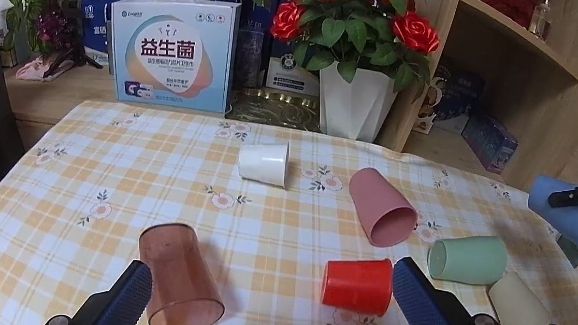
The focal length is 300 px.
Toward the pink cup at (397, 228), the light blue box at (174, 49) must move in the image in this vertical direction: down.
The red cup at (359, 285) is the target; the vertical direction the pink cup at (397, 228) needs to travel in the image is down.
Carrying the green cup at (474, 259) to the light blue box at (174, 49) means a horizontal move to the left in the frame.
Against the white cup at (262, 162), in depth from the camera, the red cup at (359, 285) is closer.
Since the light blue box at (174, 49) won't move, the red cup at (359, 285) must go to the left in the image to meet it.
toward the light blue box at (174, 49), the camera-relative depth direction for the red cup at (359, 285): farther
For the white cup at (262, 162) to get to the light blue box at (174, 49), it must be dragged across the image to the left.
Moving the white cup at (262, 162) over to the pink cup at (397, 228) requires a horizontal shift in the frame to the right.
